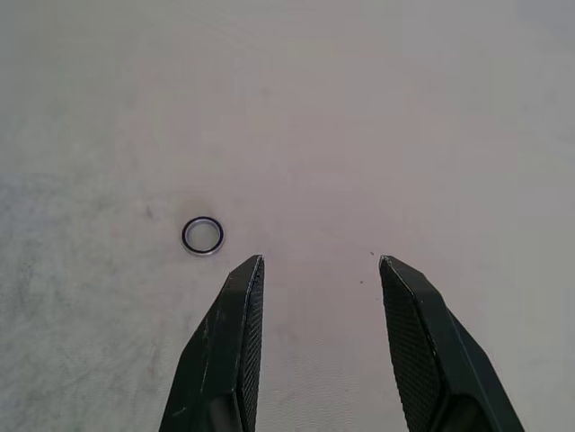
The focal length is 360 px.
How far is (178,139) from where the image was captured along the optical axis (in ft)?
0.618

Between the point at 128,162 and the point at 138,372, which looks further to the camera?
the point at 128,162

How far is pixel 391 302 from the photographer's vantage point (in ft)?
0.298

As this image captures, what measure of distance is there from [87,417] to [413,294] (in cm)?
12.4

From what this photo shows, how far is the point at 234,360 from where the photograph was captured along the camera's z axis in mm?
65

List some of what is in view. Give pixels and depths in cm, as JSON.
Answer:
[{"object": "washer", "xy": [201, 235], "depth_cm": 16.6}]

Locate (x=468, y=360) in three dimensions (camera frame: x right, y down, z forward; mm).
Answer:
(34, 26, 64)

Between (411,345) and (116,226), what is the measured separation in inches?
5.40

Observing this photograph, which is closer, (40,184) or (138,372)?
(138,372)

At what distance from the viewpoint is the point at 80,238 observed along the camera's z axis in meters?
0.157

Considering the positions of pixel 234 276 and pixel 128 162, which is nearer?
pixel 234 276

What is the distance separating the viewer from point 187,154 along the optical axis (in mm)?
185

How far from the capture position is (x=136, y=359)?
136mm

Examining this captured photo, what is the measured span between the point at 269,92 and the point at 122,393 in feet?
0.556

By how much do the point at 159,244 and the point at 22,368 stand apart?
2.63 inches

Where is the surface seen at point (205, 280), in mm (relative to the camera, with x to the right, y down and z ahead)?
(-34, 28, 156)

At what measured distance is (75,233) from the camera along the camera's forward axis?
0.158 metres

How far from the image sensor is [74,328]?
139mm
